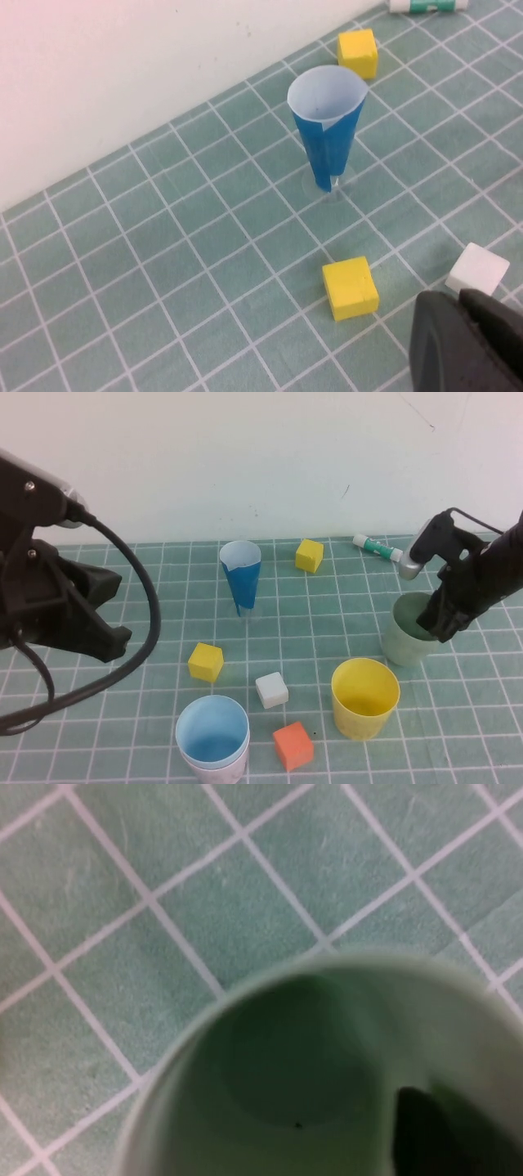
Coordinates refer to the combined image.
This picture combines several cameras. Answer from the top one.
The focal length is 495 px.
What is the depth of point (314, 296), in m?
0.435
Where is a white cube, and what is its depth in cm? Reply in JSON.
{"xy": [478, 271], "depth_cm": 39.6}
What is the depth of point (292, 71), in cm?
58.5
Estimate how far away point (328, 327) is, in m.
0.420
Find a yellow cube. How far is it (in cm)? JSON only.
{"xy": [349, 288], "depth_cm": 39.5}
